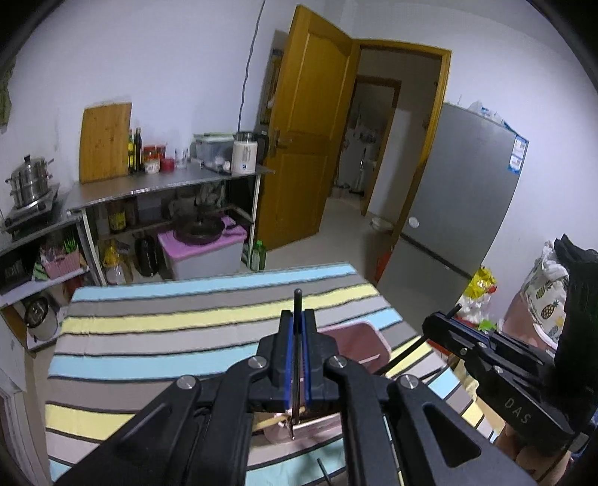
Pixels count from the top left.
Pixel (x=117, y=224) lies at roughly 1035 mm from the camera.
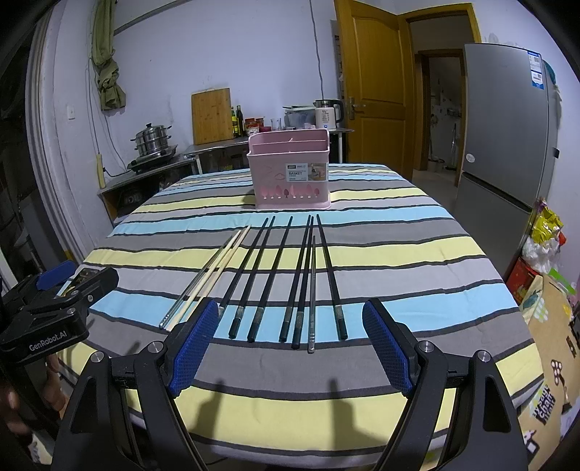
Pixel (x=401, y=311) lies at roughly 202 mm from the camera.
